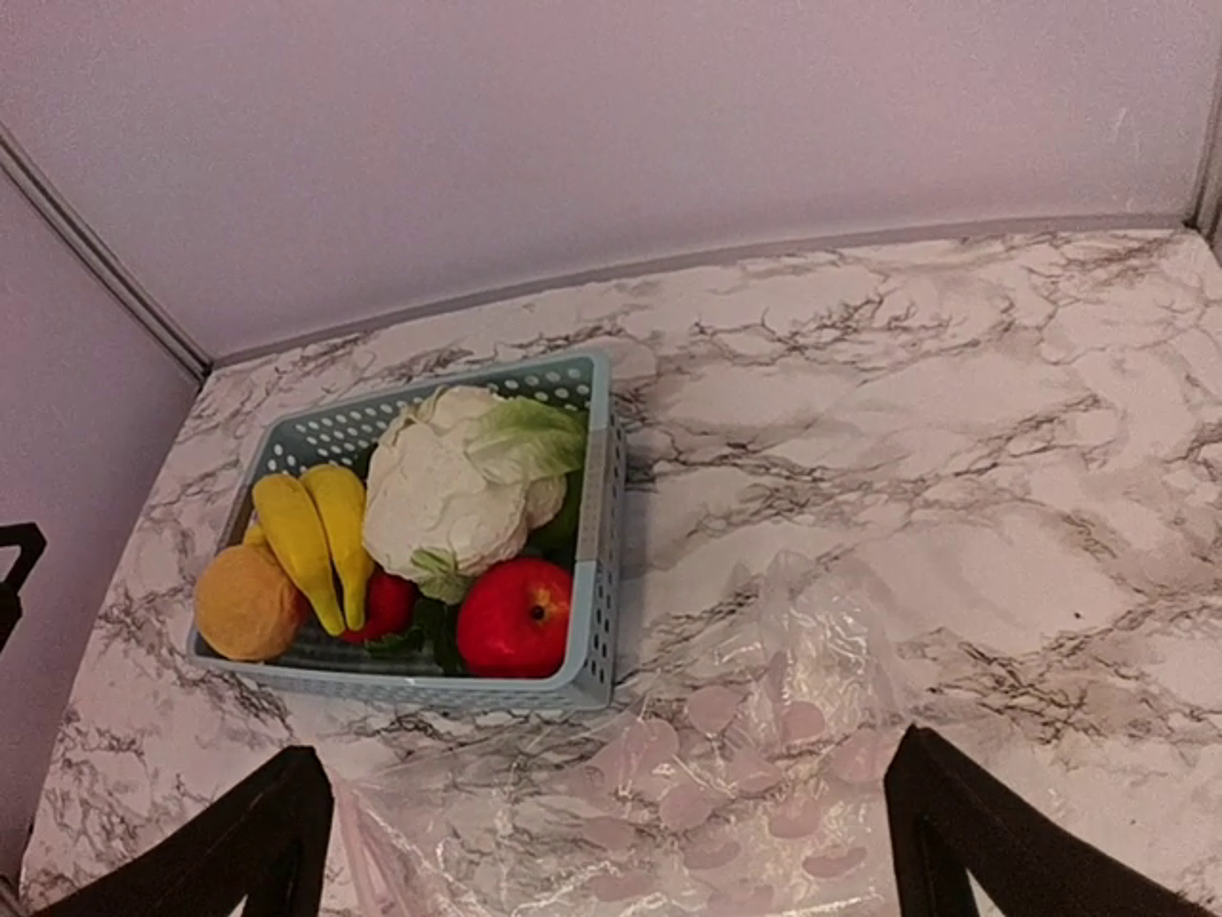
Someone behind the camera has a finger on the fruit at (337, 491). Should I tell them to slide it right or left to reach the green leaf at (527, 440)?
right
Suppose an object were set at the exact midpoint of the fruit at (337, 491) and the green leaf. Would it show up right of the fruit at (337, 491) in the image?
yes
